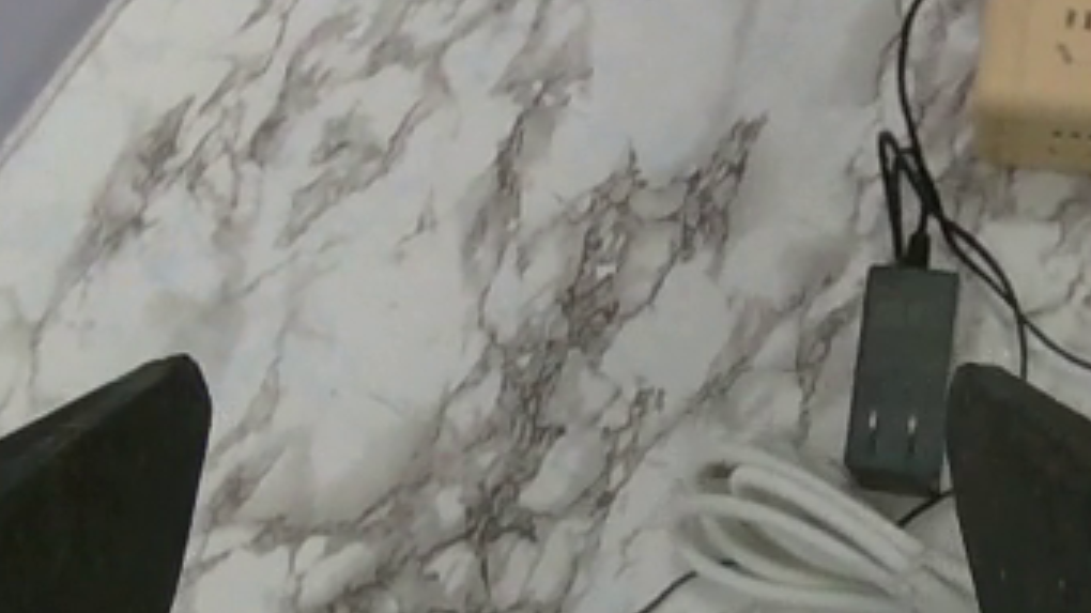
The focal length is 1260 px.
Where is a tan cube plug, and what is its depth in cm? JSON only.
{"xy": [1063, 43], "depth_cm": 44.3}
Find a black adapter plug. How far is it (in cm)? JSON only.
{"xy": [909, 303], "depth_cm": 43.8}
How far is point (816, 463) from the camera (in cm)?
45.9
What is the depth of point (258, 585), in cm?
50.4
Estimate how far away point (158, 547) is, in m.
0.14
